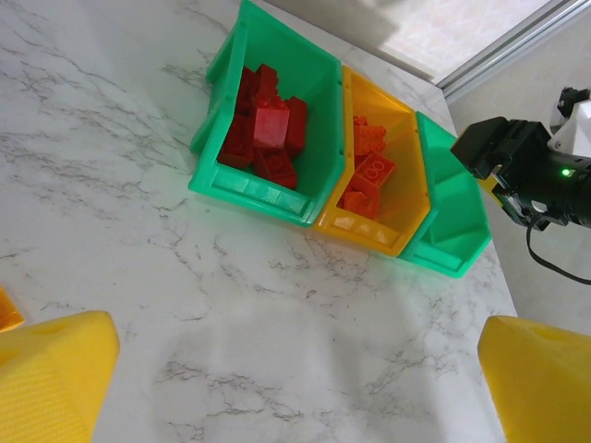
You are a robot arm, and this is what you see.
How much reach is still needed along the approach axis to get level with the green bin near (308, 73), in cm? ~34.9 centimeters.
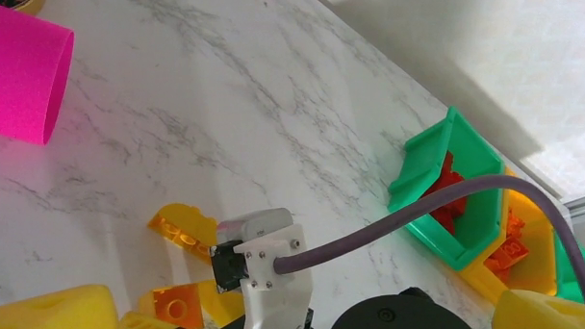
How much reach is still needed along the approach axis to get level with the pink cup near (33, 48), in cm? ~16.6 centimeters.
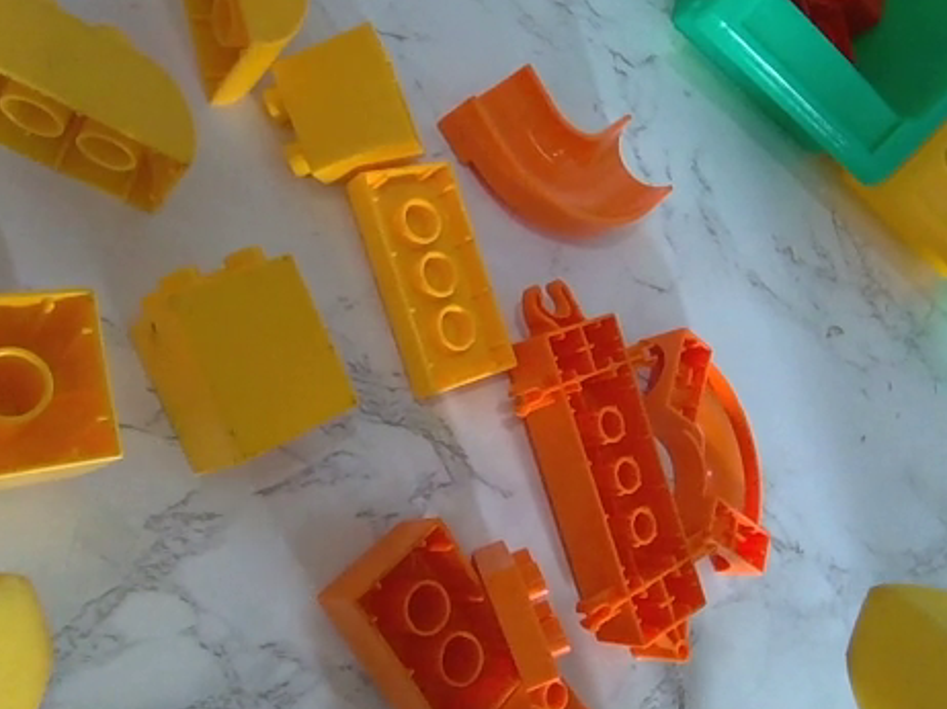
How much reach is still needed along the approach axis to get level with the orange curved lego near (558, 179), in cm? ~19.0 centimeters.
